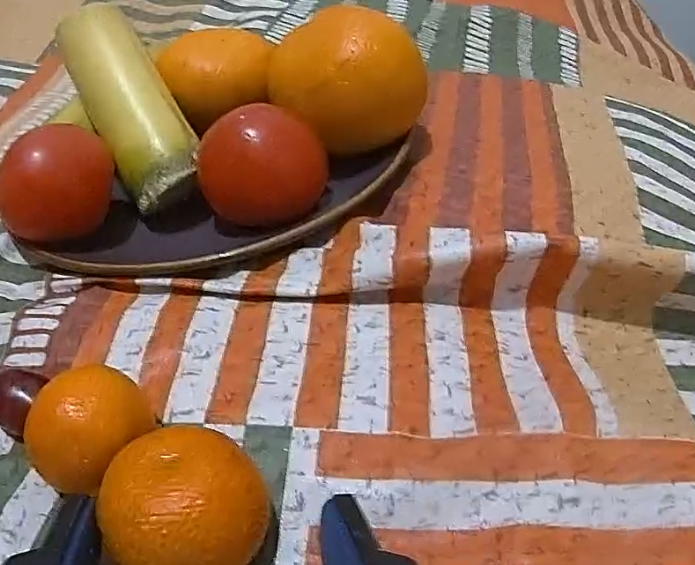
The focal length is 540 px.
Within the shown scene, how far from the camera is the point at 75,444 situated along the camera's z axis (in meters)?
0.110

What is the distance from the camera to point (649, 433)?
0.133 metres

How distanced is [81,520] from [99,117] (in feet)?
0.559

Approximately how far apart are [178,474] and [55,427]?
37 mm

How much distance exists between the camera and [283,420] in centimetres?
13.5

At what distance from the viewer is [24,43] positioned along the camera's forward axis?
0.377 meters

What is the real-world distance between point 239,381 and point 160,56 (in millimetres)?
170

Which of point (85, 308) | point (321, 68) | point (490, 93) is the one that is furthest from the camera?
point (490, 93)

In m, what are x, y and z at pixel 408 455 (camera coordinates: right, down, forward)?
(0.016, 0.041, 0.128)

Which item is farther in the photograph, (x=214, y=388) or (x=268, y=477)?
(x=214, y=388)

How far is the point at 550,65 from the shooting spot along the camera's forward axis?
14.26 inches

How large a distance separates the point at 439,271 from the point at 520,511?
7.5 cm

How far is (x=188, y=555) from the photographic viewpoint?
9.2 centimetres

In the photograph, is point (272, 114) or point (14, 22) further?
point (14, 22)

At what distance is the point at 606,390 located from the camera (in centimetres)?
14.7

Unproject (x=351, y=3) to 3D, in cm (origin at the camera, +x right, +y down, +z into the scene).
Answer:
(1.6, -22.3, 39.7)

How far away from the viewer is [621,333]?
174 mm
